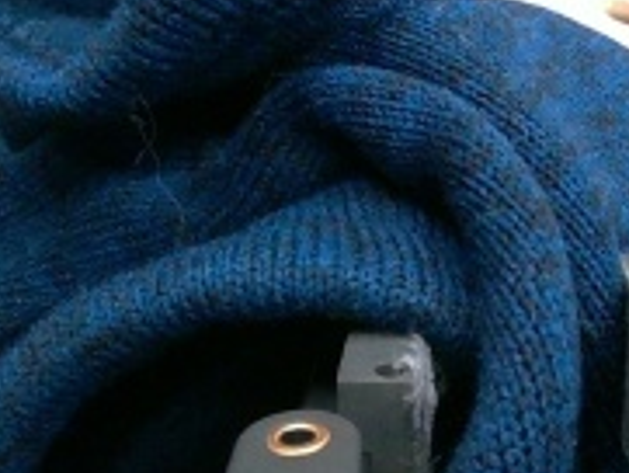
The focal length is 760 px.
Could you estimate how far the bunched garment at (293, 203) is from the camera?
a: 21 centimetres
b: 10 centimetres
b
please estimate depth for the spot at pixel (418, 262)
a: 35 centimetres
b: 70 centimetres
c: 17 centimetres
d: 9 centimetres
d
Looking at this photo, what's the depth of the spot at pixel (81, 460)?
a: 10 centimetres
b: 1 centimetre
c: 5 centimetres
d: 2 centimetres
a
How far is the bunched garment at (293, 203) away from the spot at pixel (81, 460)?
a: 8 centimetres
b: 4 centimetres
b
